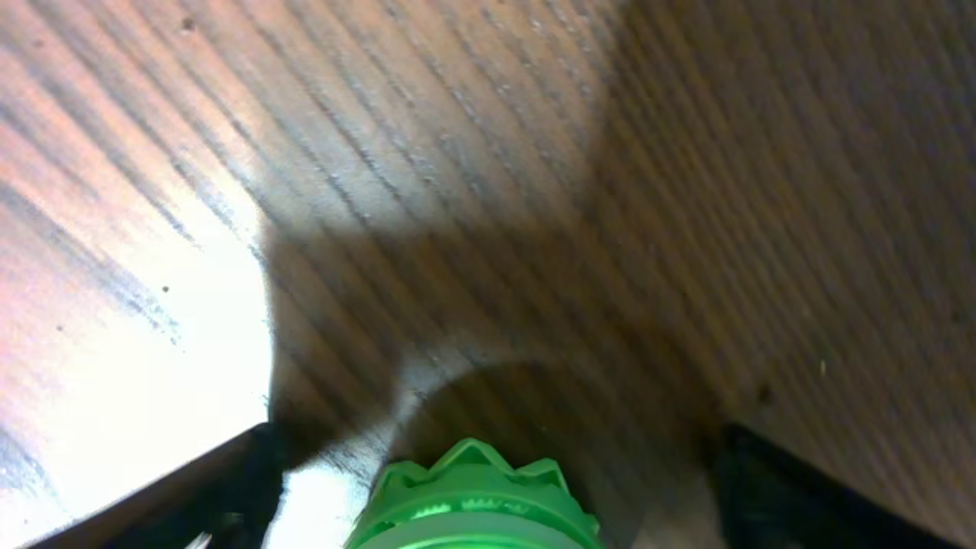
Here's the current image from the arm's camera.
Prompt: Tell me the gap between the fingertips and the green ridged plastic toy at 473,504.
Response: Close to 0.017 metres.

